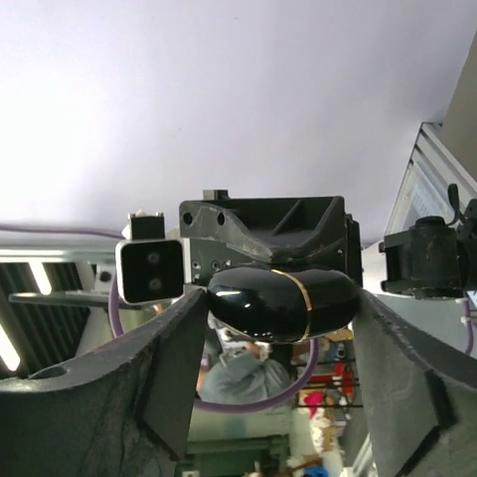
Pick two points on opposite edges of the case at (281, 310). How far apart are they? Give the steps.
True size ~ 2.3 cm
Endpoints: (281, 343), (283, 271)
Size in the image = sqrt((283 - 281)**2 + (343 - 271)**2) = 72 px
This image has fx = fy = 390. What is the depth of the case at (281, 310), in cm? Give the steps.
Distance from the camera = focal length * true size / size in the image = 390 * 2.3 / 72 = 12.5 cm
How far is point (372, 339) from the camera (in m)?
0.110
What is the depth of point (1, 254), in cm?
73.9
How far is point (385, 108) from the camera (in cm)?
65.0
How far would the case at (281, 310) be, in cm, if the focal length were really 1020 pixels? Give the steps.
Distance from the camera = focal length * true size / size in the image = 1020 * 2.3 / 72 = 32.6 cm
